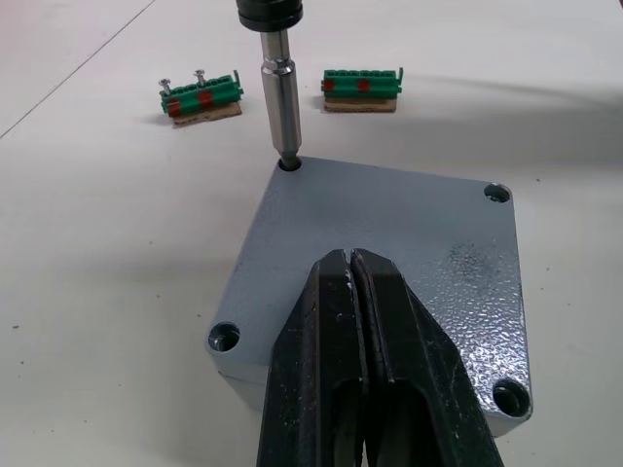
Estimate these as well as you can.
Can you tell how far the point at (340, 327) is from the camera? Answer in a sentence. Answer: Along the camera's viewing axis, the point at (340, 327) is 6.7 centimetres out.
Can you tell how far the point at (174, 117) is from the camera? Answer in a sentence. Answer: Along the camera's viewing axis, the point at (174, 117) is 22.6 centimetres out.
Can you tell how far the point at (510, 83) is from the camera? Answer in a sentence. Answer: Along the camera's viewing axis, the point at (510, 83) is 25.0 centimetres out.
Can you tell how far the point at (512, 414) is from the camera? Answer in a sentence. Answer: Along the camera's viewing axis, the point at (512, 414) is 8.1 centimetres out.
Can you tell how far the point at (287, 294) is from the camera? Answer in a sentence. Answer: Along the camera's viewing axis, the point at (287, 294) is 9.6 centimetres out.
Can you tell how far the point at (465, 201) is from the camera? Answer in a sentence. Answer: Along the camera's viewing axis, the point at (465, 201) is 11.7 centimetres out.
